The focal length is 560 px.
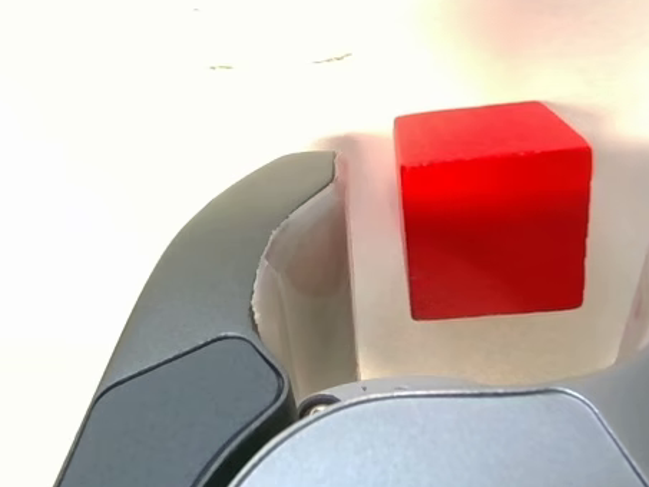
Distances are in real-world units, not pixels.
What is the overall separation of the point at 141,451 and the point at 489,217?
84 millimetres

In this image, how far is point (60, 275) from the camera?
18.2 cm

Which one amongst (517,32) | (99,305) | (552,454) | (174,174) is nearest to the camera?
(552,454)

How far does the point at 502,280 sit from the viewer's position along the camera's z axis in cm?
12.7

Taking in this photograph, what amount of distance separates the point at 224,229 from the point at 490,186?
5.8 cm

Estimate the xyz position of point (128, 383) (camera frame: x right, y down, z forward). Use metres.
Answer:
(-0.025, 0.018, 0.072)

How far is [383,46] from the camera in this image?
14.1 centimetres

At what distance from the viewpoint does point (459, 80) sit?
0.144 metres

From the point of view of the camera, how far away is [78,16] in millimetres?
144

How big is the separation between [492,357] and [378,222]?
0.061 m

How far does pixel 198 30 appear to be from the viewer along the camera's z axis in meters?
0.143

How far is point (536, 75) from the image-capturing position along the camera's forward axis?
0.465ft

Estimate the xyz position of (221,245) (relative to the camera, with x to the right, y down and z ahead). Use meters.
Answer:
(-0.017, 0.000, 0.091)

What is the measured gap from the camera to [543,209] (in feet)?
0.389

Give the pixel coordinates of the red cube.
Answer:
(493,209)

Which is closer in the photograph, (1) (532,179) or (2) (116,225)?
(1) (532,179)

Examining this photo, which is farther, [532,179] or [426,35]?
[426,35]

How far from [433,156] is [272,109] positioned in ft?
0.174
